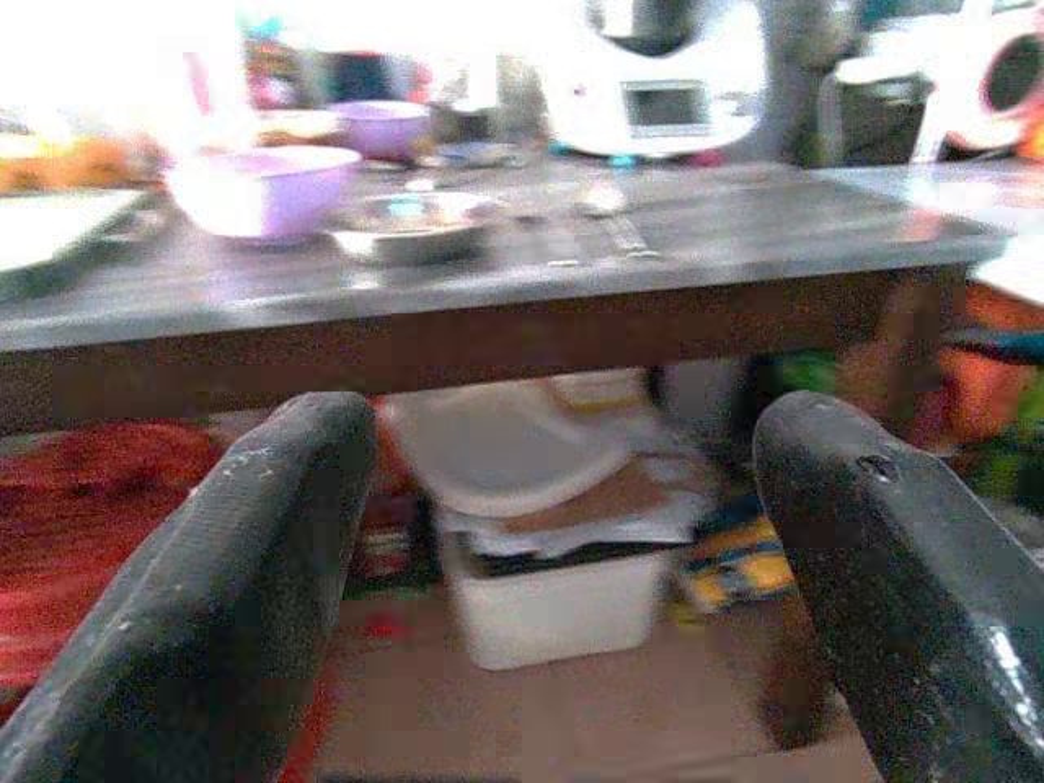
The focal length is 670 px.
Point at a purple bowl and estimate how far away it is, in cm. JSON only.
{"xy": [269, 194], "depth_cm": 48.6}
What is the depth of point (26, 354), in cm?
42.1
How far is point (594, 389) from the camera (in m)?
1.095
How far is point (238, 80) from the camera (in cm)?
63.0
